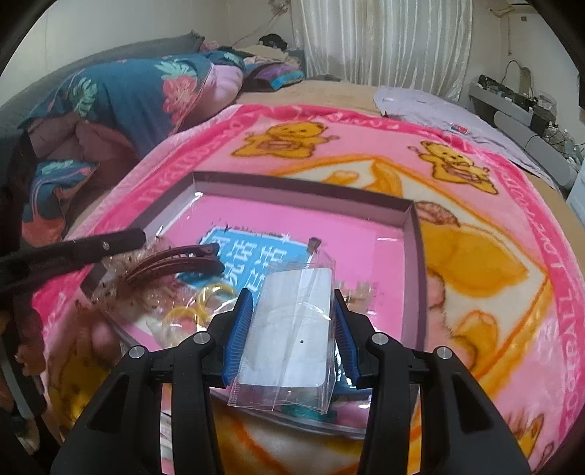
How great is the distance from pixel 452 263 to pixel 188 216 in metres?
0.329

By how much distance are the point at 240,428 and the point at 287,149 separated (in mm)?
418

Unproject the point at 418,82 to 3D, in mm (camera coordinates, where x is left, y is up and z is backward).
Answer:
(-1426, 1747, -1719)

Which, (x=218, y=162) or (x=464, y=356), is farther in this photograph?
(x=218, y=162)

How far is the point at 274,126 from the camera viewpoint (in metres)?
0.507

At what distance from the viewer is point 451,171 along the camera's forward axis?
1.109 ft

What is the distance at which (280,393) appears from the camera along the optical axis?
0.244ft

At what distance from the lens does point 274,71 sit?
3.222ft

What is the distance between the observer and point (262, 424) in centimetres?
11.3

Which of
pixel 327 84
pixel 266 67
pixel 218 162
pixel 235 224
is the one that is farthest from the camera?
pixel 327 84

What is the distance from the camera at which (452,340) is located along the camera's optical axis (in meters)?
0.142

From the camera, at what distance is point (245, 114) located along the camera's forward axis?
535 millimetres

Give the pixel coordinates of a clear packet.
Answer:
[292, 329]

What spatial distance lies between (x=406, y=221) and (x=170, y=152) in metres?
0.482

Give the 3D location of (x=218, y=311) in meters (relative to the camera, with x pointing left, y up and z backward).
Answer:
(0.057, -0.056, -0.165)

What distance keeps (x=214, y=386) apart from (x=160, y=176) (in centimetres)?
43.1

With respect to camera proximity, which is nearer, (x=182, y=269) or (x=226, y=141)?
(x=182, y=269)

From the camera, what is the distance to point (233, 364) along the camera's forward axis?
73 millimetres
